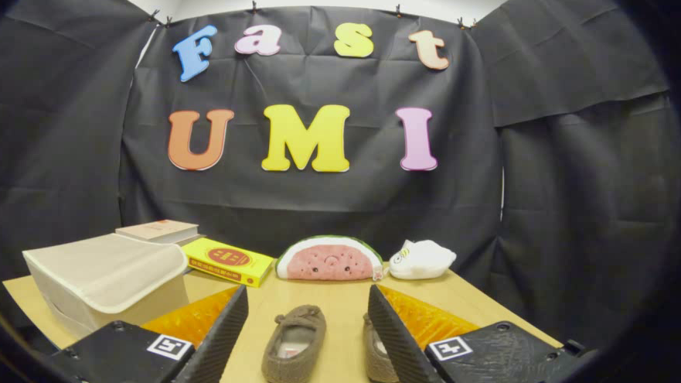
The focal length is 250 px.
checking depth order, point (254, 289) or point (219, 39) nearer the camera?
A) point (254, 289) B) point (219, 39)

A

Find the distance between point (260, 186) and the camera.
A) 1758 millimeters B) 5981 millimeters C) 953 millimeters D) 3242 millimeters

C

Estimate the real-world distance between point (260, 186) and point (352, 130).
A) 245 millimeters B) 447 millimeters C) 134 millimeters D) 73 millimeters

B

